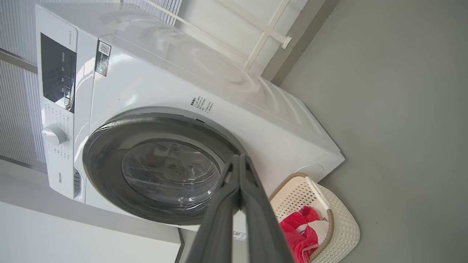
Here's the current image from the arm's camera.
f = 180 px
Operator: the knob how wide
(in inches)
Robot: roughly 1.9 inches
Operator: please estimate depth for the knob
(in inches)
Robot: roughly 17.4 inches
Operator: What is the depth value of the control panel? (in inches)
Robot: roughly 14.4 inches
